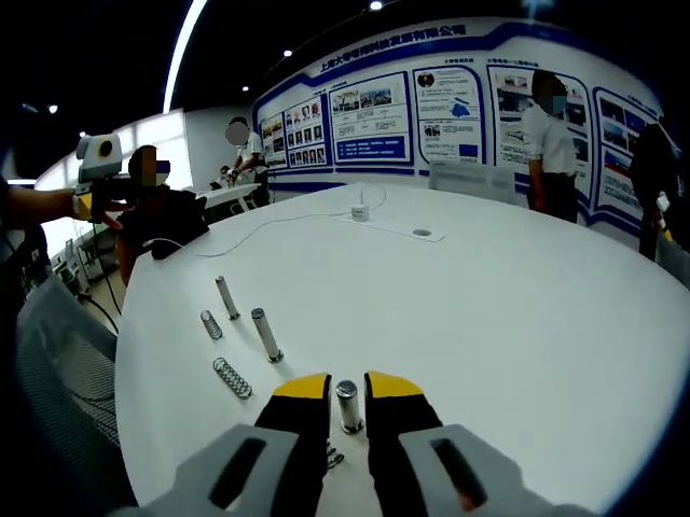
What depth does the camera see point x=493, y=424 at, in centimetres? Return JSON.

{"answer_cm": 11.4}

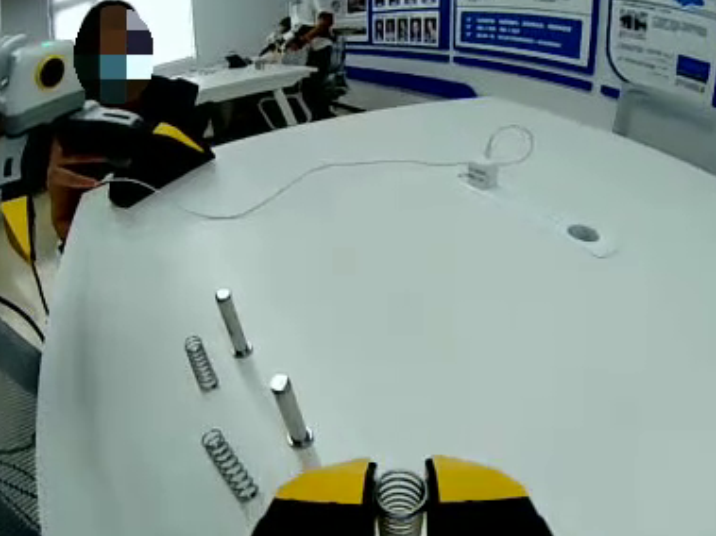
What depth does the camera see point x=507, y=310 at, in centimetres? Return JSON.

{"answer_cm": 32.2}

